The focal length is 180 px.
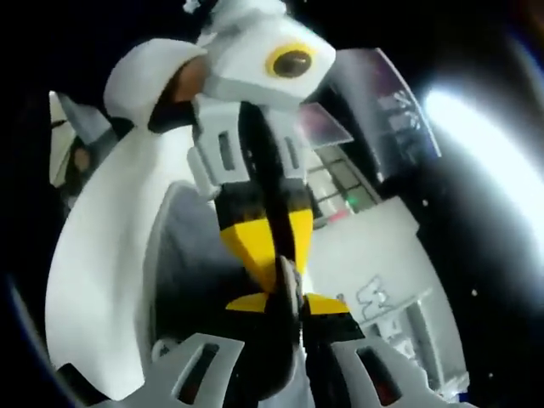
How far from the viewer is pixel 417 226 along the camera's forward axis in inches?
98.36

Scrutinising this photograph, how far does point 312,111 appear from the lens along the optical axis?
68.6 cm

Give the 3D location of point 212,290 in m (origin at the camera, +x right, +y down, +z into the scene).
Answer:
(-0.077, 0.084, 0.170)

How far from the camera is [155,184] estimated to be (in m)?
0.144

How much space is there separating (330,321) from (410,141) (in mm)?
748

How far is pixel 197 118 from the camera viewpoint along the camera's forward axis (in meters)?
0.090

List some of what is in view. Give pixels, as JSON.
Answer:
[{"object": "towel", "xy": [285, 285]}]

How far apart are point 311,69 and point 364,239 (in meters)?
2.999

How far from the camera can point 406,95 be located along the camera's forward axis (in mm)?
515

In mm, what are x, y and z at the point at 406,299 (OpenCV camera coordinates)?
(1873, 1332, 2030)

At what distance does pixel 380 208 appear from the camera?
112.29 inches

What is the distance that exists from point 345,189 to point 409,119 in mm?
3676

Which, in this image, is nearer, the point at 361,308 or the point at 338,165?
the point at 361,308

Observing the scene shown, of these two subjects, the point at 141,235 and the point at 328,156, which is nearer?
the point at 141,235

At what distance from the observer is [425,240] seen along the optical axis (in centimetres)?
233.5

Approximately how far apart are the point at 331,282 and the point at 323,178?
8.846 feet

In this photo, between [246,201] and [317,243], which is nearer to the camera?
[246,201]

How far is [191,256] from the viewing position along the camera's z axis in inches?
6.40
